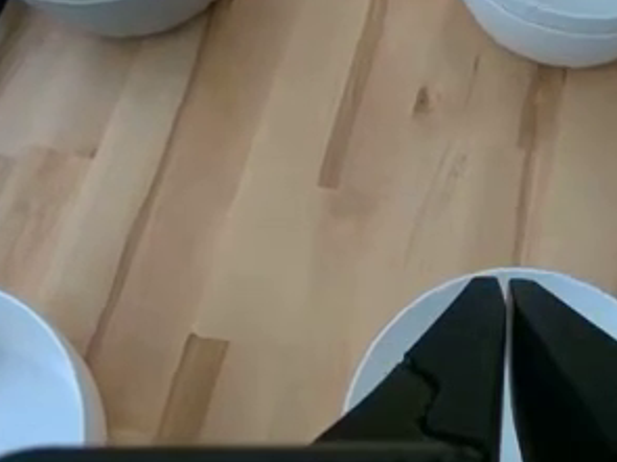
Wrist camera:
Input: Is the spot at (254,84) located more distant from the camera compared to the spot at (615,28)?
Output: yes
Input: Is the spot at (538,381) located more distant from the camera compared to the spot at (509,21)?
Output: no
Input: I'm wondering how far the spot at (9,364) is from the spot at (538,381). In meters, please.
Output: around 0.36 m
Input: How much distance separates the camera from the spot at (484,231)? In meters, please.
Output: around 0.37 m
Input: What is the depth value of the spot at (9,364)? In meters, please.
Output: around 0.39 m
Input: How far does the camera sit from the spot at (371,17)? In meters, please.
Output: around 0.43 m
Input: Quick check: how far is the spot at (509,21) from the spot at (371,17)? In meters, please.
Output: around 0.10 m
